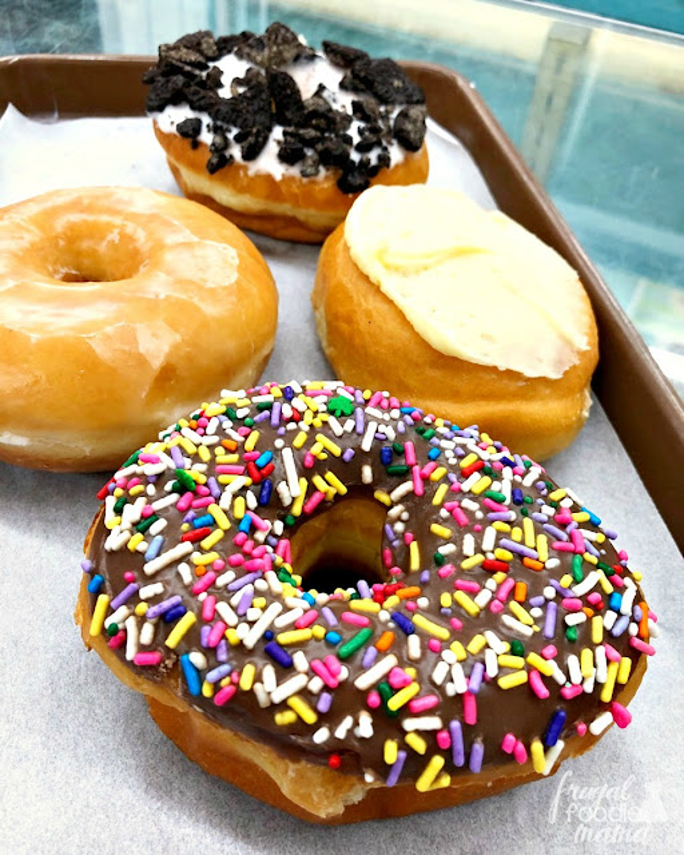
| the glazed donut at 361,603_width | 92 mm. |
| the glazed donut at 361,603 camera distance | 187 mm. |
